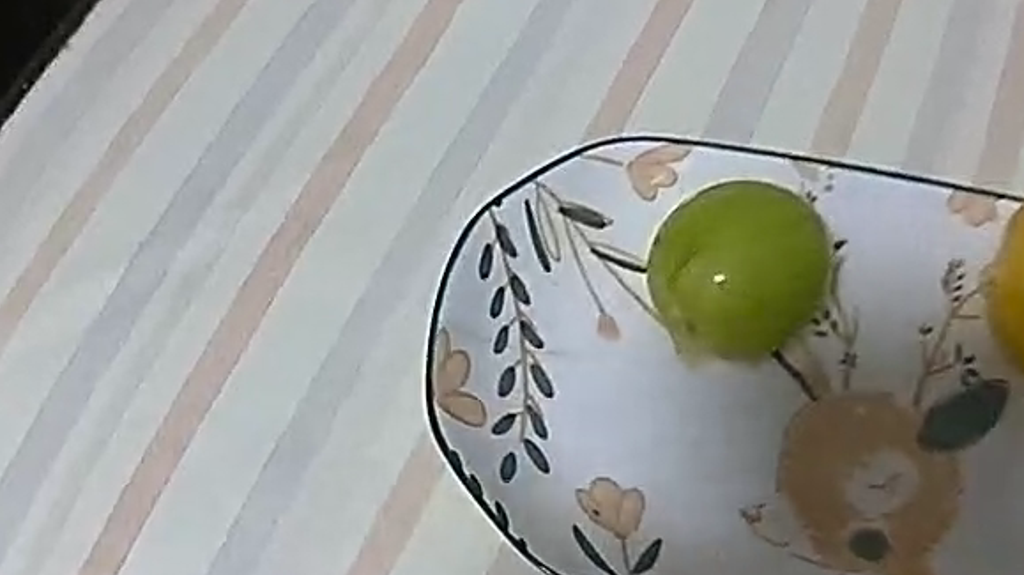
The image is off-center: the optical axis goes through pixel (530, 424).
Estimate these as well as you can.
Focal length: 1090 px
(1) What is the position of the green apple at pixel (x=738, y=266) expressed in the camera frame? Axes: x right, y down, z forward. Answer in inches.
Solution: (2.2, -2.0, 12.0)
